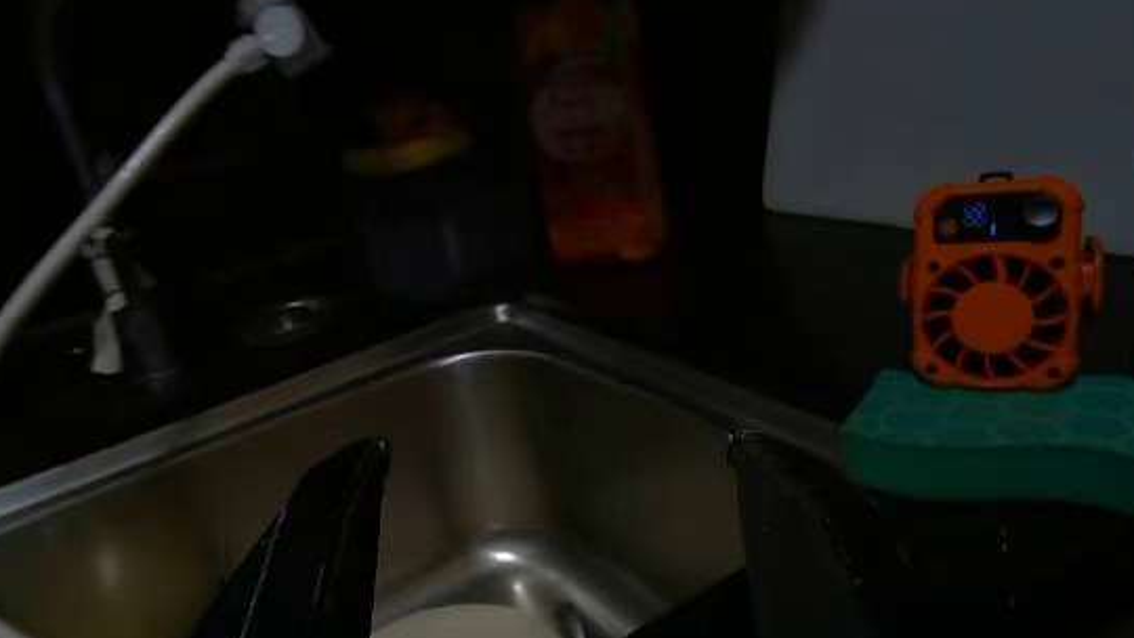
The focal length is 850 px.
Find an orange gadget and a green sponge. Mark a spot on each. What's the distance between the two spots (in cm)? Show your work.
Orange gadget: at (1000, 282), depth ≈ 34.0 cm
Green sponge: at (1084, 443), depth ≈ 29.8 cm
Difference across the image ≈ 5.9 cm
Depth difference = 34.0 − 29.8 = 4.2 cm
Straight-line distance = √(difference across the image² + depth difference²) = √(5.9² + 4.2²) = 7.2 cm
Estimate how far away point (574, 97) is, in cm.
61.6
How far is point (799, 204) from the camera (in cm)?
67.5
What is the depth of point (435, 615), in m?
0.63
